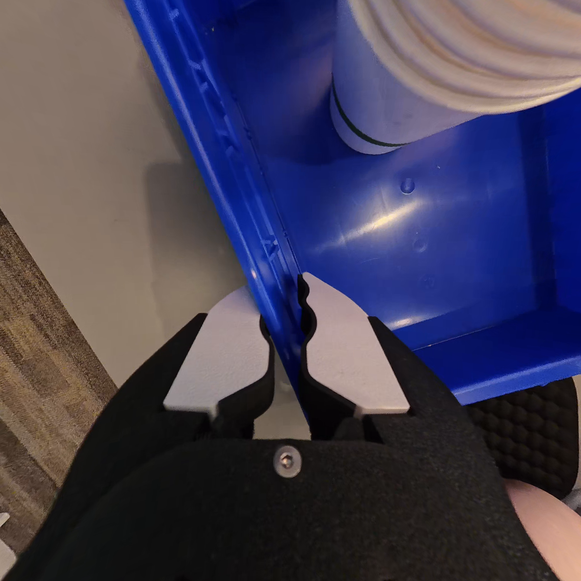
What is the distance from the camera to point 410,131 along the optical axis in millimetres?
106

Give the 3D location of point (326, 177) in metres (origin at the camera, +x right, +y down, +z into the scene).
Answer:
(0.025, -0.078, 0.168)

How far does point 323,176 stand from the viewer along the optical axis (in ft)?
0.55

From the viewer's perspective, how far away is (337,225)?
177 millimetres

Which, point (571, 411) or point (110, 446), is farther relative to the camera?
point (571, 411)

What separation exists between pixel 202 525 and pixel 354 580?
2.5 centimetres

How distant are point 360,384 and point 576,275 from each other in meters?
0.21

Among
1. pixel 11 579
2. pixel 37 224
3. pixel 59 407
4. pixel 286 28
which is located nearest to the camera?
pixel 11 579

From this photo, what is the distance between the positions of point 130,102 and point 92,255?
11.2 centimetres

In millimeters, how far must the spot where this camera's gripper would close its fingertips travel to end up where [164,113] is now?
137

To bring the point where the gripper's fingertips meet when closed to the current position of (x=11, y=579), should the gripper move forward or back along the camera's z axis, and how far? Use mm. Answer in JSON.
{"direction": "back", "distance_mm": 106}

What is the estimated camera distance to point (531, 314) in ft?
0.63

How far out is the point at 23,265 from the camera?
935 mm

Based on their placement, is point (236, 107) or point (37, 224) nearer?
point (236, 107)

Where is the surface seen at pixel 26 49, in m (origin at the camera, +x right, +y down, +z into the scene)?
(-0.164, -0.150, 0.152)

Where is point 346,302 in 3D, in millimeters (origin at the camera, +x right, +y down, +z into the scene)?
(24, 5, 104)

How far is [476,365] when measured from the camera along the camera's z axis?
0.568 ft

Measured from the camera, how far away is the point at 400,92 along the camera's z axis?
0.252 feet

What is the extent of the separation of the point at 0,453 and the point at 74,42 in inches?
76.35

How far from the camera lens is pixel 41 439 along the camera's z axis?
1.18m

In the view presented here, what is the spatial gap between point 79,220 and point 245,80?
0.15 m

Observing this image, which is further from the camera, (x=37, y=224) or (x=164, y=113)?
(x=37, y=224)

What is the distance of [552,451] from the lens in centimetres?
21.2

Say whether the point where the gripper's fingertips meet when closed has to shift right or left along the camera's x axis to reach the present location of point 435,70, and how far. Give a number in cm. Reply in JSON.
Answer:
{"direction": "right", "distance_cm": 3.6}

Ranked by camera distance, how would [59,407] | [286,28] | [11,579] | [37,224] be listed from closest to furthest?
[11,579], [286,28], [37,224], [59,407]

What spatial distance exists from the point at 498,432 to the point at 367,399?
0.23 meters

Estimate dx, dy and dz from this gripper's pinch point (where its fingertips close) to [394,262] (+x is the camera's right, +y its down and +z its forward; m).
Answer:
(0.080, -0.013, 0.040)
